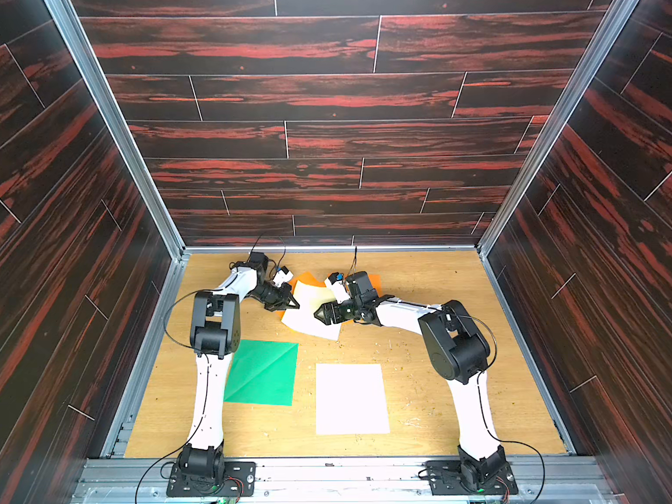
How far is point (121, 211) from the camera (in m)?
0.922
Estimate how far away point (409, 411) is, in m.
0.859
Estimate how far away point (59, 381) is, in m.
0.699
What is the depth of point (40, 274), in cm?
65.0
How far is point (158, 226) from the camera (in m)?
1.131
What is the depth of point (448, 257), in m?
1.219
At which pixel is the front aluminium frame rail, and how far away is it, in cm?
(385, 485), 73.9 cm
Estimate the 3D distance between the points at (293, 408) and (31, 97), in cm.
90.0
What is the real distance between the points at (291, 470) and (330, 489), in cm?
10.4
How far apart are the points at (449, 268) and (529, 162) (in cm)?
40.7
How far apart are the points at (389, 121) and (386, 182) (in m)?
0.192
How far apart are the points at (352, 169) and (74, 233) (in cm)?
75.2
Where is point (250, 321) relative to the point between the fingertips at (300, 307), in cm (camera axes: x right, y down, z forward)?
-16.1, 4.2, -2.1
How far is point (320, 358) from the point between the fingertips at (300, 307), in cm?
18.8
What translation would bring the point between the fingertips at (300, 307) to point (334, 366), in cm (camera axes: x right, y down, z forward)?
10.8, 16.3, -12.2
